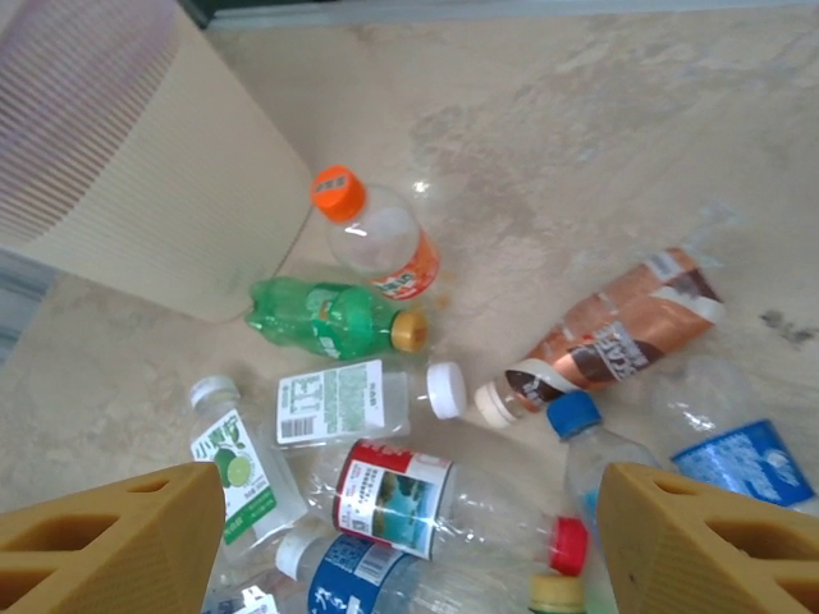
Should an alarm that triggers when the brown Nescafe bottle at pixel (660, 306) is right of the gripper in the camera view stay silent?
no
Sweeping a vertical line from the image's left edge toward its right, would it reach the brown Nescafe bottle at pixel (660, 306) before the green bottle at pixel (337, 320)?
no
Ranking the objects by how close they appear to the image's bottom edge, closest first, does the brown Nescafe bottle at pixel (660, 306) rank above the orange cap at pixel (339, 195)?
yes
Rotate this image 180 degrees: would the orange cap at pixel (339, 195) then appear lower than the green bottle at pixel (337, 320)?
yes
